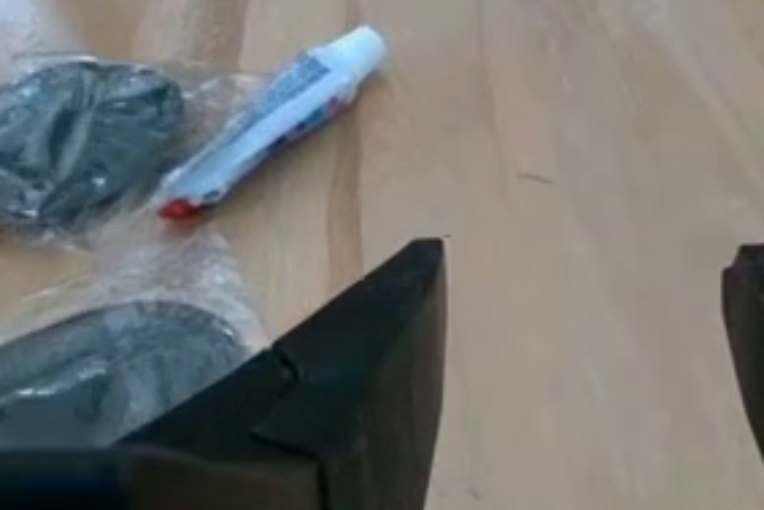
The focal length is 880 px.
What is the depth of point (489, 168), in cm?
27.6
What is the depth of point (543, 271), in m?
0.242
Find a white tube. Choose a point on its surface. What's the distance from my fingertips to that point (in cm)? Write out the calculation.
Where the fingertips would meet: pixel (581, 275), depth: about 10.9 cm
White tube: pixel (311, 90), depth: about 28.9 cm
Forward = object depth - fingertip depth = 28.9 - 10.9 = 18.0 cm
Right of the fingertips: about -7.1 cm
Down from the fingertips: about -3.0 cm
Distance = sqrt(forward^2 + right^2 + down^2) = sqrt(18.0^2 + (-7.1)^2 + (-3.0)^2) = 19.6 cm
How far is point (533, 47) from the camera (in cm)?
32.3
